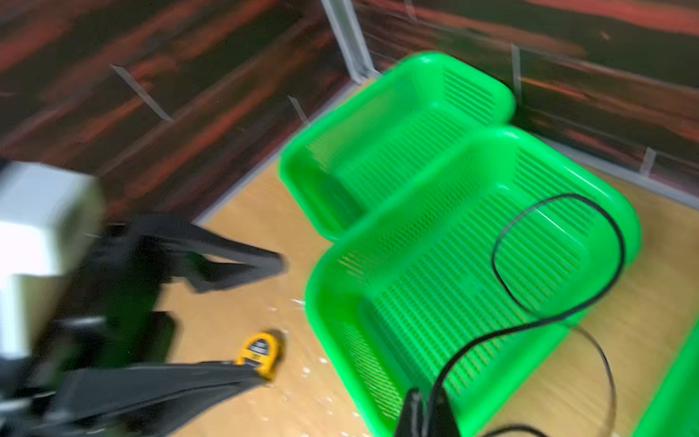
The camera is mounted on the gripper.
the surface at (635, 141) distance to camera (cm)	45.2
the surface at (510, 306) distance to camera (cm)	44.4
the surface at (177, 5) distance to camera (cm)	67.6
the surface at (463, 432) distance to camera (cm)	32.1
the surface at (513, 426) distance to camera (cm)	38.2
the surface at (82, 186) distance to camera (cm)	16.1
